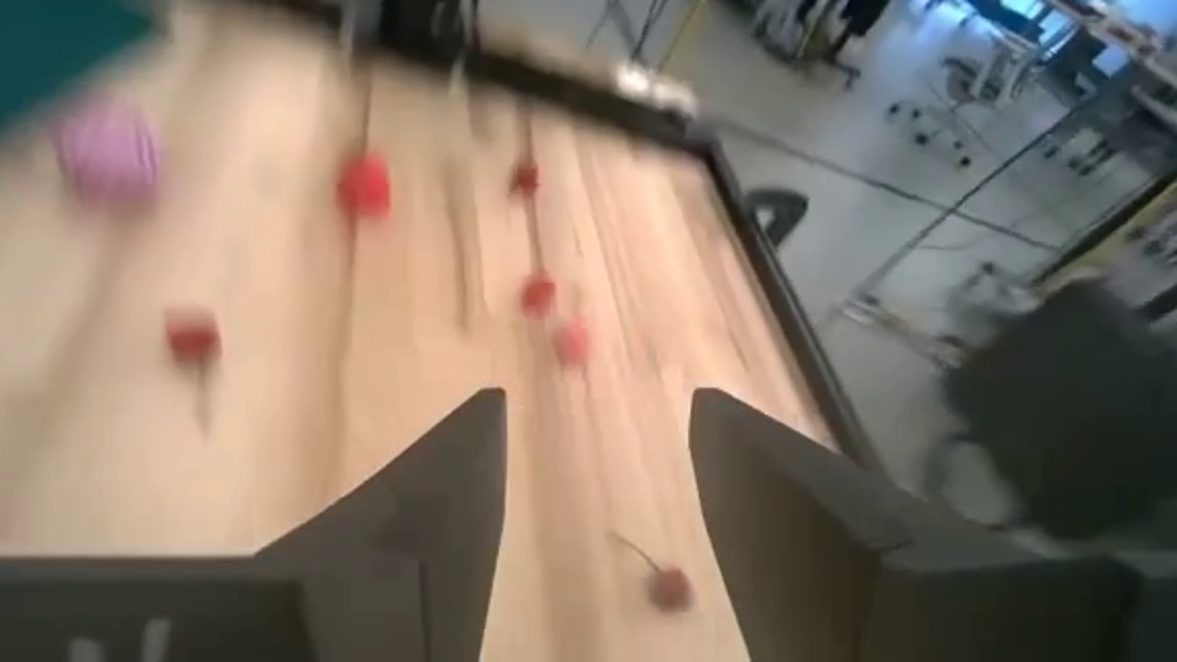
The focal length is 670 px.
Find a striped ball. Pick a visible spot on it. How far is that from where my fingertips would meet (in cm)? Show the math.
Where the fingertips would meet: at (609, 407), depth ~ 10.9 cm
Striped ball: at (108, 149), depth ~ 37.8 cm
Ahead = object depth - fingertip depth = 37.8 - 10.9 = 26.9 cm
Right of the fingertips ~ -26.0 cm
Down from the fingertips ~ -10.1 cm
Total distance = sqrt(ahead**2 + right**2 + down**2) = sqrt(26.9**2 + (-26.0)**2 + (-10.1)**2) = 38.8 cm
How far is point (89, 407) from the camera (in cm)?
31.0
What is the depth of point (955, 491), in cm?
197.3
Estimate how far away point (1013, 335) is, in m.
2.17
